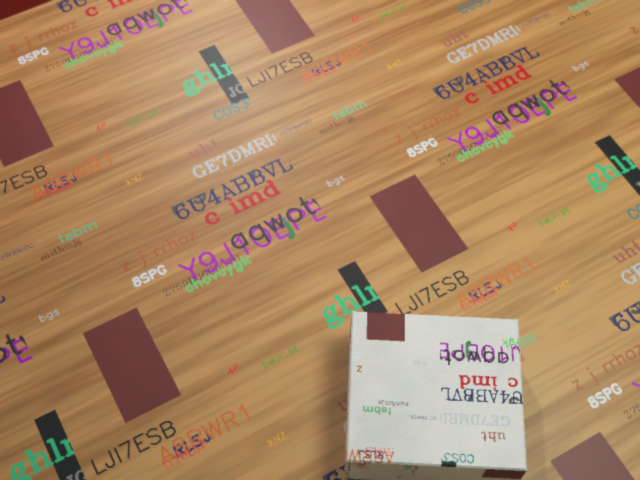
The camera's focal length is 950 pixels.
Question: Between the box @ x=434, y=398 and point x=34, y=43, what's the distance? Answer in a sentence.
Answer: Measured in 3D, the distance from the box @ x=434, y=398 to point x=34, y=43 is 32.6 centimetres.

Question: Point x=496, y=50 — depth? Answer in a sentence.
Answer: The camera's distance to point x=496, y=50 comes out to 57.4 centimetres.

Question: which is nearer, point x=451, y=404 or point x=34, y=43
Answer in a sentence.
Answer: In the comparison between point x=451, y=404 and point x=34, y=43, the closer to the camera is point x=451, y=404.

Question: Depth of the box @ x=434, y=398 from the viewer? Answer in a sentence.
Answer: The image puts the box @ x=434, y=398 at a depth of 43.6 centimetres.

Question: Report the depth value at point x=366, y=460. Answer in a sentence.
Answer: Judging by eye, point x=366, y=460 is 42.2 centimetres from the camera.

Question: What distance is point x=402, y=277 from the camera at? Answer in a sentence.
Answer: Point x=402, y=277 lies at roughly 49.9 centimetres from the camera.

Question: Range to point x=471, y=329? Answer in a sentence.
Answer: The depth of point x=471, y=329 is 45.3 centimetres.

